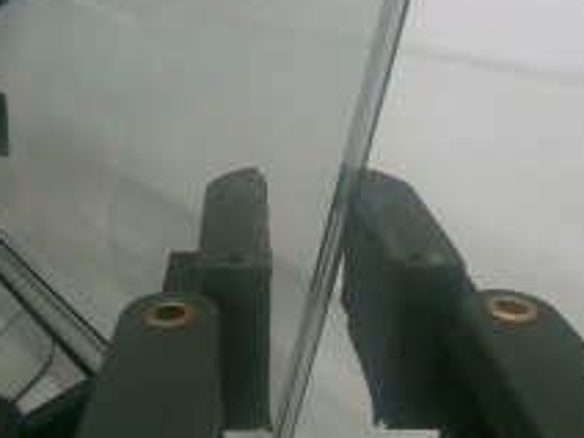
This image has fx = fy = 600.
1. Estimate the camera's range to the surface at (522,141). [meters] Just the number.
0.206
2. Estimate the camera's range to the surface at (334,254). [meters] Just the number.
0.095
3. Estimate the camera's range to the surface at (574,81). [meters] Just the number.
0.218
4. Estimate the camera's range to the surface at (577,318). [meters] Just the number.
0.157
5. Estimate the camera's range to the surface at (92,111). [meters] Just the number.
0.162
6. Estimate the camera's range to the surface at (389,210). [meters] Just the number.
0.089
